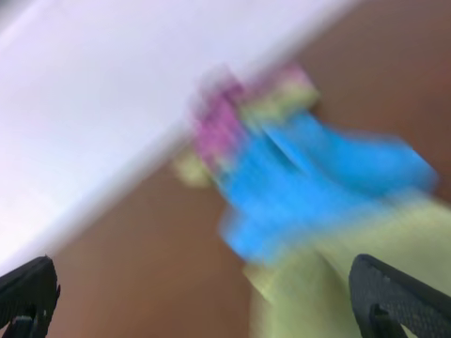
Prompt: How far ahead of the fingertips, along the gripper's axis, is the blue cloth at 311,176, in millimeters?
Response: 185 mm.

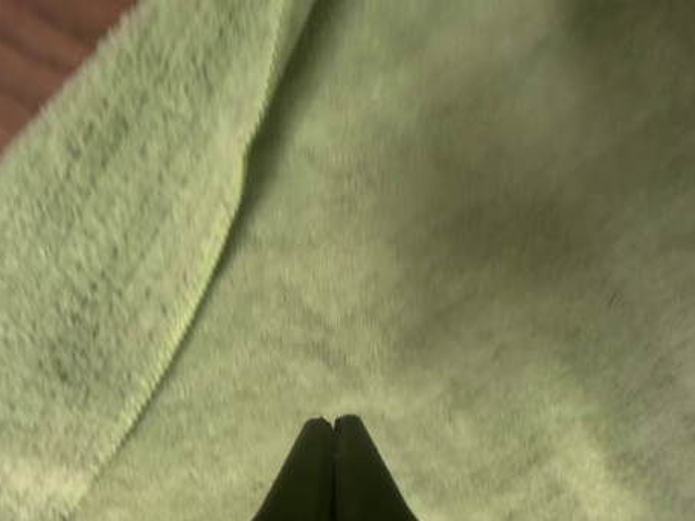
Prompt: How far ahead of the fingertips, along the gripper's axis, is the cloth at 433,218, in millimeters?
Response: 77 mm.

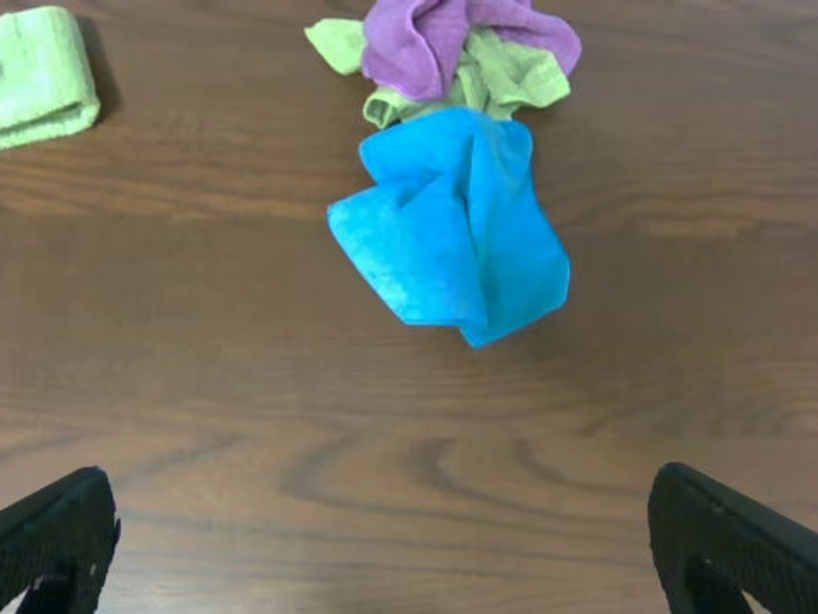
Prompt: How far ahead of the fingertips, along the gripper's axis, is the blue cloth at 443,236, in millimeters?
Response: 328 mm.

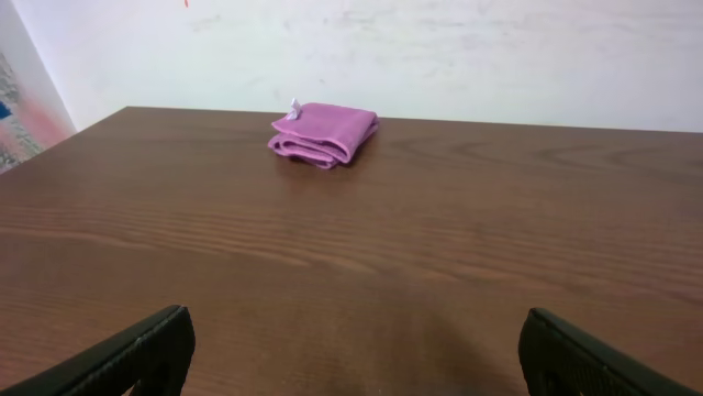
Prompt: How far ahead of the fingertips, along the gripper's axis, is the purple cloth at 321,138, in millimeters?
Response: 369 mm.

